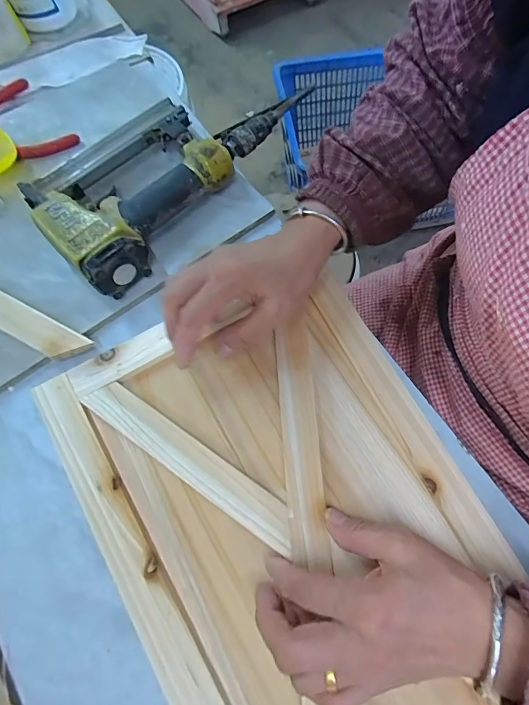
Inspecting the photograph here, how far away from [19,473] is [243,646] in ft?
0.69

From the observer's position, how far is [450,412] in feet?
1.03

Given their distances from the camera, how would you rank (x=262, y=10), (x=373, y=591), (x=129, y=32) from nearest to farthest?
(x=373, y=591), (x=129, y=32), (x=262, y=10)

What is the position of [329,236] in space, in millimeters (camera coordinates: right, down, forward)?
(54, -90, 293)

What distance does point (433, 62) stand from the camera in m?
0.25

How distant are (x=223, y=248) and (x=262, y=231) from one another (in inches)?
4.65

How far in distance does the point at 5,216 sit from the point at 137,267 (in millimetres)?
172

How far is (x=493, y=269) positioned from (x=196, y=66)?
5.626 feet

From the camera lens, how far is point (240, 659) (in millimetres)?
261

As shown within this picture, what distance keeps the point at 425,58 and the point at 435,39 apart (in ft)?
0.07

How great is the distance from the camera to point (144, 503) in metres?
0.30

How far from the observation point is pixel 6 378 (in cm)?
36.2

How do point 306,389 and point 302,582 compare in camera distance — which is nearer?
point 302,582

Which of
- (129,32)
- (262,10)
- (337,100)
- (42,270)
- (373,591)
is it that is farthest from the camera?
(262,10)

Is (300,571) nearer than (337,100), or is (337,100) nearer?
(300,571)

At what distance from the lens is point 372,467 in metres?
0.29

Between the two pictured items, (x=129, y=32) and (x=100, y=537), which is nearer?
(x=100, y=537)

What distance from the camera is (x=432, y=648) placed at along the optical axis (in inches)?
7.72

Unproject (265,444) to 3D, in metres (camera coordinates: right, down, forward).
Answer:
(0.005, 0.072, 0.309)

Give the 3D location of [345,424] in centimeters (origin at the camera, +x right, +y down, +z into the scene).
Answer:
(6.8, 5.7, 30.3)

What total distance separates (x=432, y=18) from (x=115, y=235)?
0.964 feet

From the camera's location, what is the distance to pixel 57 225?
1.150 feet

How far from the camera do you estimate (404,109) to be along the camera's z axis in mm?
274
